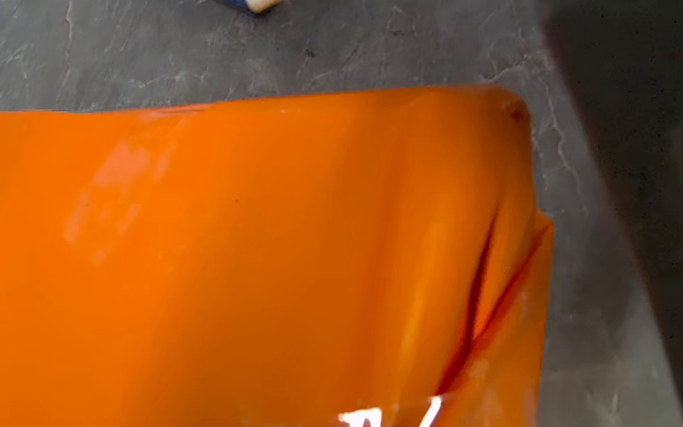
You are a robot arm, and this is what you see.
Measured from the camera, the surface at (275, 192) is 12 cm away.
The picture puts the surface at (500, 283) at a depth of 10 cm.
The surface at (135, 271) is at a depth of 14 cm.
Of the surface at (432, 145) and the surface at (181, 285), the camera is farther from the surface at (181, 285).
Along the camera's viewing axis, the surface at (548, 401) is 16 cm out.
